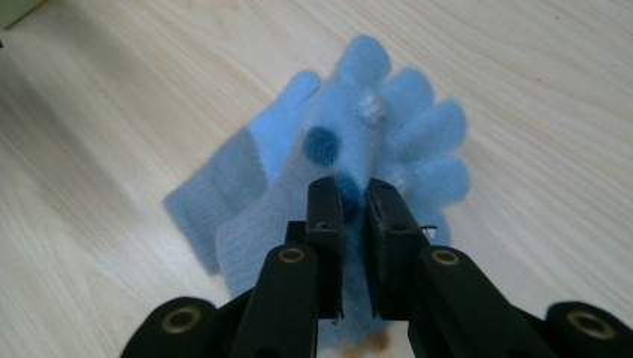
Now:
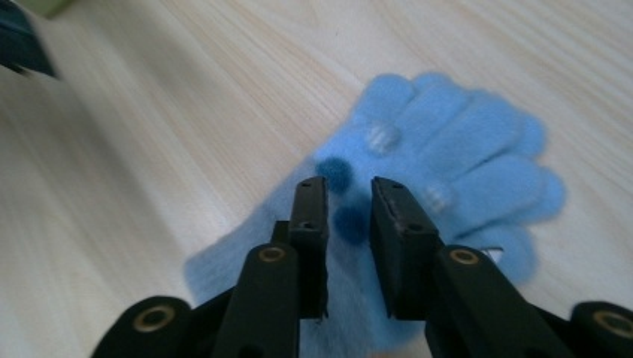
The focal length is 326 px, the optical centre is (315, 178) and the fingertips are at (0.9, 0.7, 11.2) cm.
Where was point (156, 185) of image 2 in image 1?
[110, 156]
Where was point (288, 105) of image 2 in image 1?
[209, 95]
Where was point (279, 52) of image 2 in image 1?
[201, 58]
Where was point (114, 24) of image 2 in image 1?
[66, 35]
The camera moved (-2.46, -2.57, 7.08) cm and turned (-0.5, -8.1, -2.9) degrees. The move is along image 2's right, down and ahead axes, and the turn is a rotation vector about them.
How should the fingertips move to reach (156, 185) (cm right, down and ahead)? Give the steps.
In image 1: (110, 156)
Lens distortion: small
Without the rotation = (110, 156) rotated by (0.5, 8.1, 2.9) degrees = (171, 146)
Parallax in y = 146 - 185 = -39 px
Pixels from centre = 146 - 178 = -32 px
Depth = (focal length * move down - pixels from centre * move ahead) / parallax = (326 * (-2.57) - (-32) * 7.08) / (-39) = (-837.82 - (-226.56)) / (-39) = -611.26 / (-39) = 15.7 cm
Right of the camera = (x - centre x) * depth / focal length = (156 - 315) * 15.7 / 326 = -7.7 cm
Down from the camera = (y - centre y) * depth / focal length = (185 - 178) * 15.7 / 326 = 0.3 cm
Offset = (right, down, depth) - fingertips = (-7.7, 0.3, 15.7) - (0.9, 0.7, 11.2) = (-8.6, -0.4, 4.5) cm
Between the fingers? no
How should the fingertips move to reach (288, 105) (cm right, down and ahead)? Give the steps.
In image 1: (209, 95)
Lens distortion: small
Without the rotation = (209, 95) rotated by (0.5, 8.1, 2.9) degrees = (262, 91)
Parallax in x = 262 - 288 = -26 px
Pixels from centre = 262 - 315 = -53 px
Depth = (focal length * move right - pixels from centre * move ahead) / parallax = (326 * (-2.46) - (-53) * 7.08) / (-26) = (-801.96 - (-375.24)) / (-26) = -426.72 / (-26) = 16.4 cm
Right of the camera = (x - centre x) * depth / focal length = (288 - 315) * 16.4 / 326 = -1.4 cm
Down from the camera = (y - centre y) * depth / focal length = (105 - 178) * 16.4 / 326 = -3.7 cm
Offset = (right, down, depth) - fingertips = (-1.4, -3.7, 16.4) - (0.9, 0.7, 11.2) = (-2.3, -4.4, 5.2) cm
Between the fingers? no
